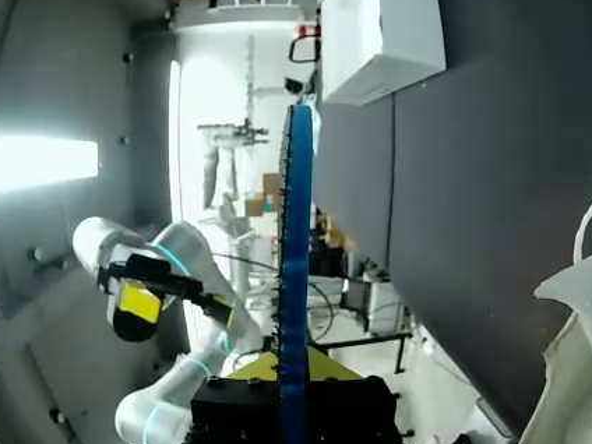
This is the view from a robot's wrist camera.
Query: Quick one: depth of the spot at (x=366, y=31), in cm?
Result: 35.8 cm
Query: Between the spot at (x=191, y=0) and the spot at (x=441, y=341), what's the distance, in cm?
Result: 572.4 cm
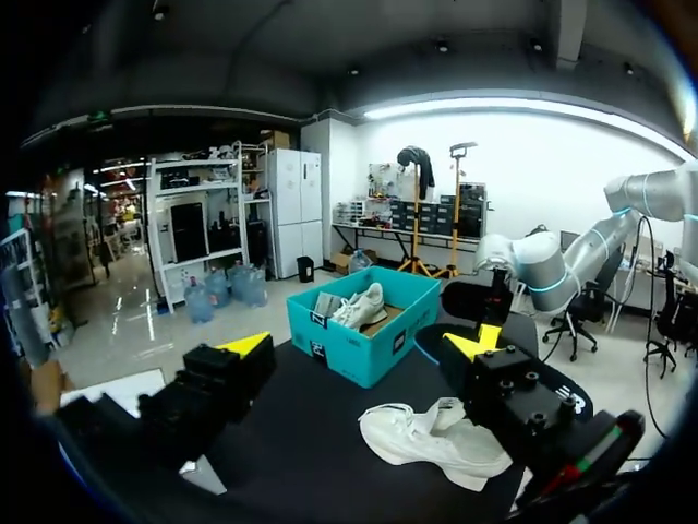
Query: Quick one: depth of the spot at (x=284, y=374), in cm?
Result: 51.2 cm
Query: Between the spot at (x=240, y=316) and the spot at (x=284, y=374), what's the distance, in cm?
Result: 217.2 cm
